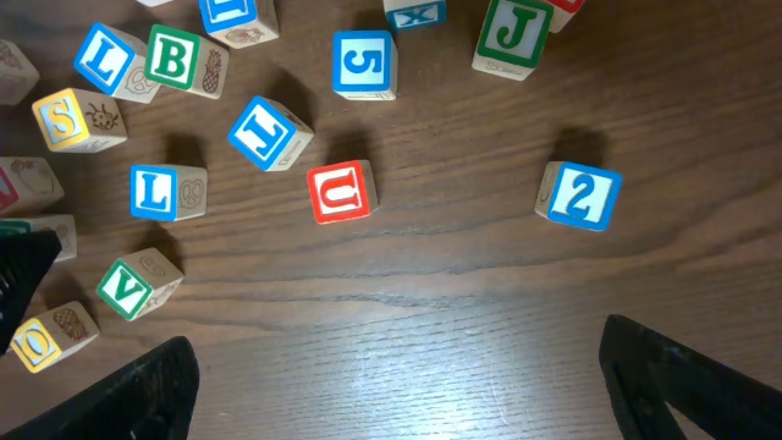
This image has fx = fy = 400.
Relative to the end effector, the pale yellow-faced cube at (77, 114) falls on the left.
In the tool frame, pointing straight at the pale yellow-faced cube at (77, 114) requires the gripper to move up.
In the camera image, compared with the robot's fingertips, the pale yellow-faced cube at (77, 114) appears higher.
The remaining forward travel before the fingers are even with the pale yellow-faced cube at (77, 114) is 0.158 meters.
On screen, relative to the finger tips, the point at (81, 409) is lower.
